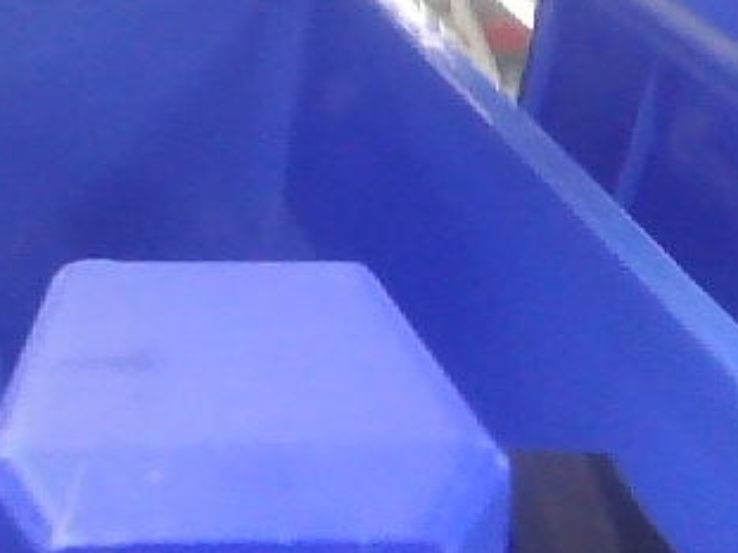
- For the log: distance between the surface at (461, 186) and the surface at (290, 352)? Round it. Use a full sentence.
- The real-world distance between the surface at (461, 186) and the surface at (290, 352) is approximately 40 centimetres.
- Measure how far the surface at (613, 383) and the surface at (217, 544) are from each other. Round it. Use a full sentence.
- Between the surface at (613, 383) and the surface at (217, 544), the distance is 36 centimetres.
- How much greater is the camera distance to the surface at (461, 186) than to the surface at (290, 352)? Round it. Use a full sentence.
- The range offset of the surface at (461, 186) beyond the surface at (290, 352) is 39 centimetres.
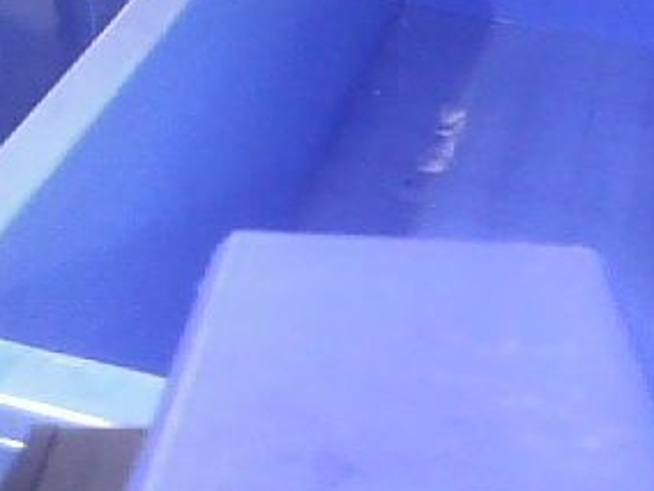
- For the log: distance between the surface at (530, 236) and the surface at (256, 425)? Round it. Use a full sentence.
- The real-world distance between the surface at (530, 236) and the surface at (256, 425) is approximately 44 centimetres.
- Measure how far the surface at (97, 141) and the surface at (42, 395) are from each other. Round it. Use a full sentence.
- Between the surface at (97, 141) and the surface at (42, 395), the distance is 9 centimetres.
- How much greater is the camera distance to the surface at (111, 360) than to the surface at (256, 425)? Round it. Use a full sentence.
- The range offset of the surface at (111, 360) beyond the surface at (256, 425) is 26 centimetres.
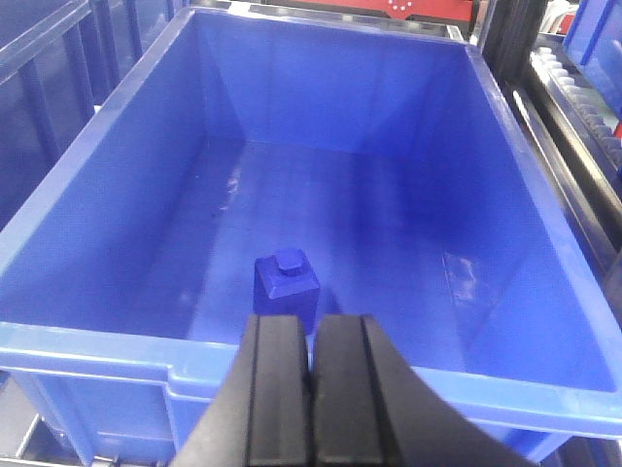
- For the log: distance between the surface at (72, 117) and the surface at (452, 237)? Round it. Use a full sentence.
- The real-world distance between the surface at (72, 117) and the surface at (452, 237) is approximately 44 centimetres.
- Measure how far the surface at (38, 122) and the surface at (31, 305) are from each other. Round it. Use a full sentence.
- Between the surface at (38, 122) and the surface at (31, 305), the distance is 28 centimetres.
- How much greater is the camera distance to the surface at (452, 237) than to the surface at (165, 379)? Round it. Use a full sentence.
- The range offset of the surface at (452, 237) beyond the surface at (165, 379) is 28 centimetres.
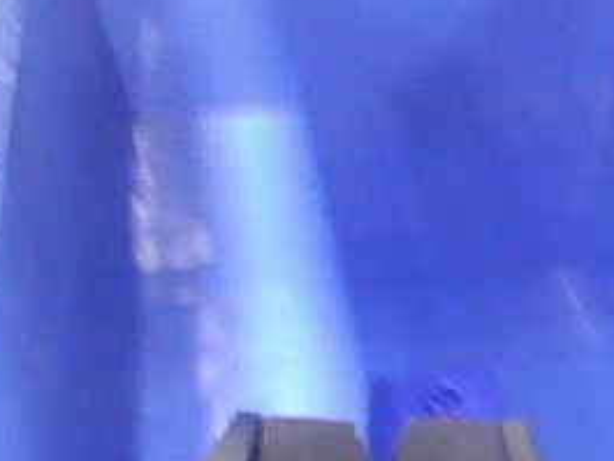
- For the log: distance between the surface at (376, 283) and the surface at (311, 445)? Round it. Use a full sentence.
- The real-world distance between the surface at (376, 283) and the surface at (311, 445) is approximately 44 centimetres.
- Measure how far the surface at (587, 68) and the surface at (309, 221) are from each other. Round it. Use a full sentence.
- Between the surface at (587, 68) and the surface at (309, 221), the distance is 20 centimetres.
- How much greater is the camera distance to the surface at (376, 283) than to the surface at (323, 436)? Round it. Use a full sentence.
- The range offset of the surface at (376, 283) beyond the surface at (323, 436) is 44 centimetres.
